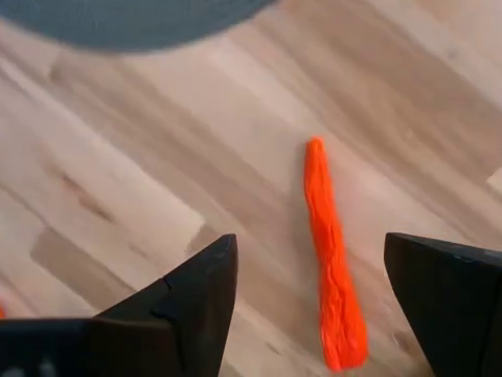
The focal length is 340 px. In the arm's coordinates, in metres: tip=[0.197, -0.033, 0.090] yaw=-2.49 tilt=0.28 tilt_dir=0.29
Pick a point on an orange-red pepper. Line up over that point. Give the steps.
Orange-red pepper: at (329, 261)
Where the gripper would land: (344, 177)
Offset right in the image ~ -0.005 m
Offset up in the image ~ -0.046 m
Image right, in the arm's axes = (cos(yaw), sin(yaw)) = (cos(-2.49), sin(-2.49)) = (-0.795, -0.606)
Image up, in the arm's axes = (-sin(yaw), cos(yaw)) = (0.606, -0.795)
Move = offset right * image right + offset up * image up = -0.005 * (-0.795, -0.606) + (-0.046) * (0.606, -0.795) = (-0.024, 0.040) m
Goal = tip + move = (0.197, -0.033) + (-0.024, 0.040) = (0.173, 0.007) m
Distance to move = sqrt((-0.024)**2 + 0.040**2) = 0.047 m
Lined up before moving (within 0.02 m)? 0.047 >= 0.02, so no
